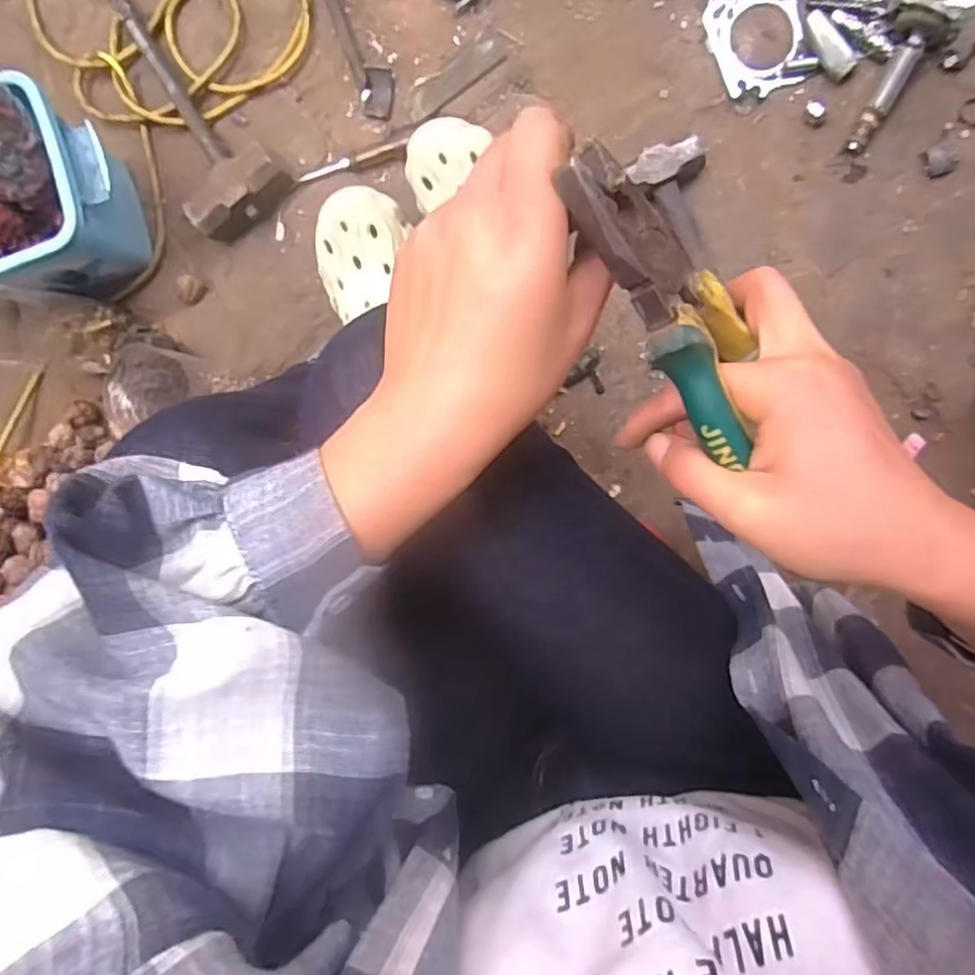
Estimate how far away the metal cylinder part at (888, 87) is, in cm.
66.6
